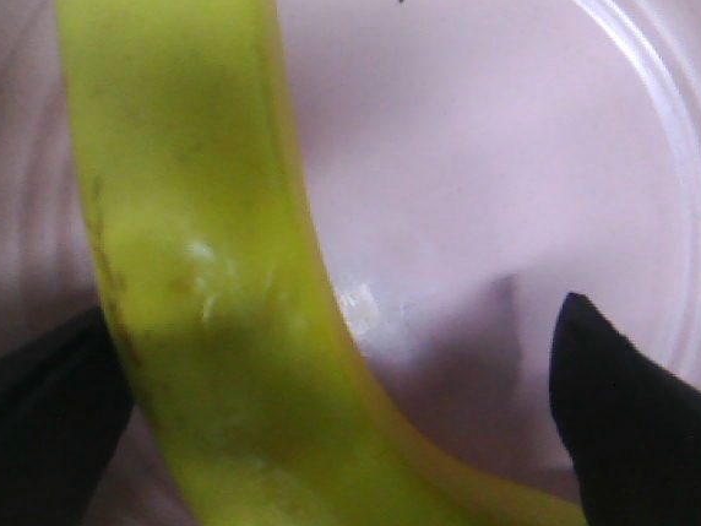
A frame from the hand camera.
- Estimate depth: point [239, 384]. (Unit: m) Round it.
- 0.10 meters.
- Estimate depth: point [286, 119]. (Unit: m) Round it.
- 0.12 meters.
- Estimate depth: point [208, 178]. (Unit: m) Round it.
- 0.09 meters.
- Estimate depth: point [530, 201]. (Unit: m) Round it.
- 0.15 meters.
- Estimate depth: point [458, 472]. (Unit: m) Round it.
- 0.12 meters.
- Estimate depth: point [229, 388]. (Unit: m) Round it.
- 0.10 meters.
